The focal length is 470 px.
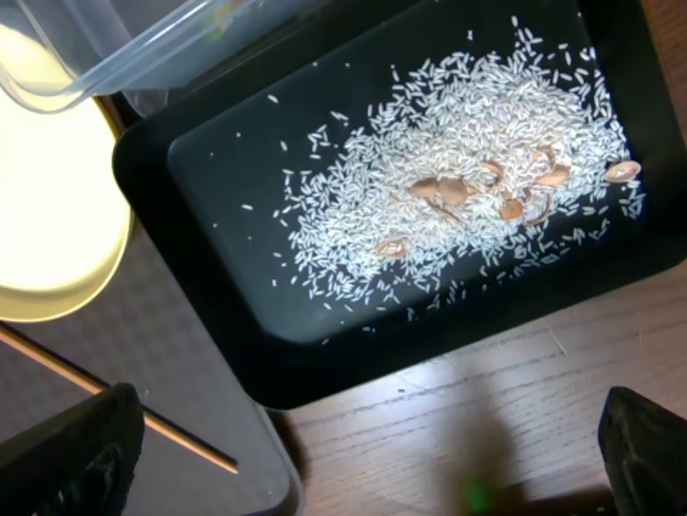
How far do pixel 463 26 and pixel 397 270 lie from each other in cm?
14.2

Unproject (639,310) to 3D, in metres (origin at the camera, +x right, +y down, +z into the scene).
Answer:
(0.183, 0.032, 0.278)

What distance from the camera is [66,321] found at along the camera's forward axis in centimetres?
33.8

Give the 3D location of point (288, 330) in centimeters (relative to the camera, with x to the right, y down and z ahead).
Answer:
(-3.7, 4.9, 31.5)

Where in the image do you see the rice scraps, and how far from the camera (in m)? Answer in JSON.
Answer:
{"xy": [468, 201], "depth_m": 0.267}

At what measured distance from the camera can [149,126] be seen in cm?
25.8

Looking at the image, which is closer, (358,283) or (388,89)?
(388,89)

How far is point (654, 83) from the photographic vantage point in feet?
0.685

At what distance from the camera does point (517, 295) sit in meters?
0.278

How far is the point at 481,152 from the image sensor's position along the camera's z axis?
0.258 metres

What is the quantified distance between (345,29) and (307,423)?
10.29 inches

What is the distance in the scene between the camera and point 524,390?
306 millimetres

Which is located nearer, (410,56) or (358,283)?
(410,56)

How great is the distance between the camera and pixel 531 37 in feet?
0.785

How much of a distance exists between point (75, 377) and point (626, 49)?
0.407 metres

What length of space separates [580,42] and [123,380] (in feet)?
1.204

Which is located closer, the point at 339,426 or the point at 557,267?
the point at 557,267

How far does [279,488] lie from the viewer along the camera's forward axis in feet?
1.170
